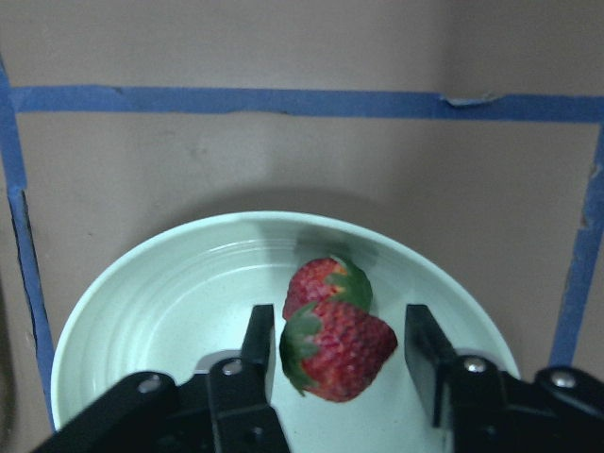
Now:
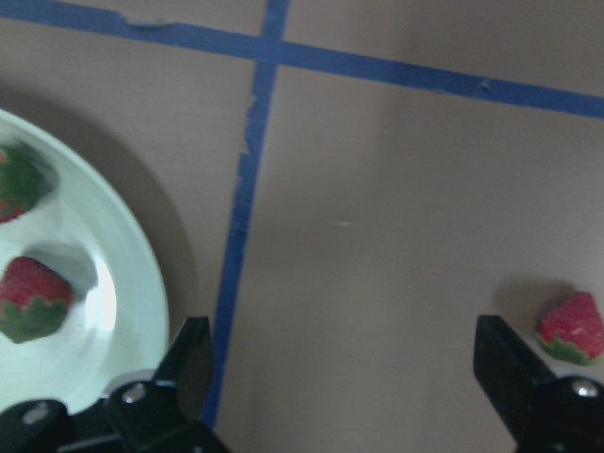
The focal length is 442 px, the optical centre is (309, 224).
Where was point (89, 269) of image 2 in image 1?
hidden
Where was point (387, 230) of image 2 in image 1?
out of view
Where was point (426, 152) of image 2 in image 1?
out of view
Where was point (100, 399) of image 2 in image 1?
on the gripper
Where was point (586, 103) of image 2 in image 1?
out of view
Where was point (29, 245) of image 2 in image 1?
hidden
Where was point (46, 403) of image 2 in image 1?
on the gripper
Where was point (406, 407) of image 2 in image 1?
out of view
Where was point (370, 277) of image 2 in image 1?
out of view
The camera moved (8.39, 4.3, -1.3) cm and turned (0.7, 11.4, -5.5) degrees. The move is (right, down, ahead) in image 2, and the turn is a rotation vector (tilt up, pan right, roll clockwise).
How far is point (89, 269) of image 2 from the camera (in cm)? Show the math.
Match in image 1: hidden, so can't triangulate
Depth ≈ 20.5 cm
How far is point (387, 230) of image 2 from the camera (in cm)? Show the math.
Match in image 1: out of view, so can't triangulate
Depth ≈ 21.9 cm
